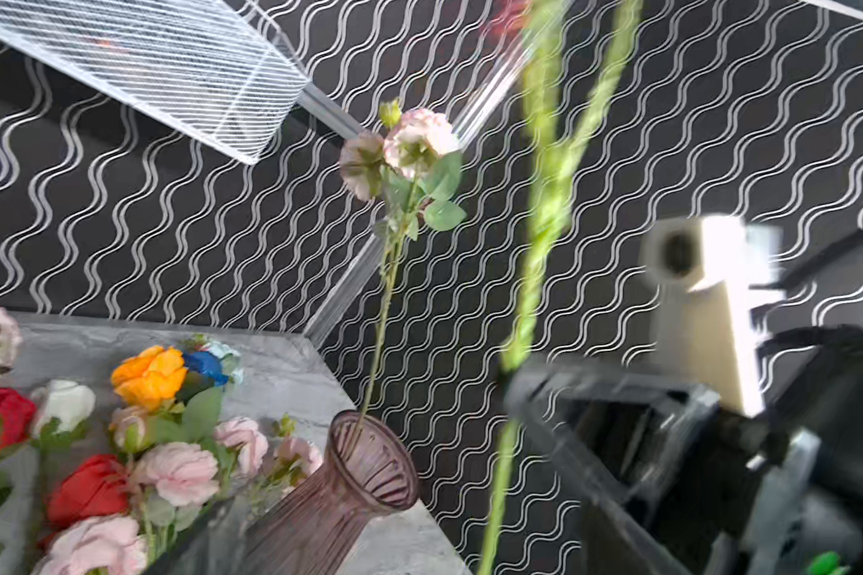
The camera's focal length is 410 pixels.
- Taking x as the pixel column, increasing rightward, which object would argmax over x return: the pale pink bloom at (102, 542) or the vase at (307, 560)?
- The vase
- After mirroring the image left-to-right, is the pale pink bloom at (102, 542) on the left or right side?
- Right
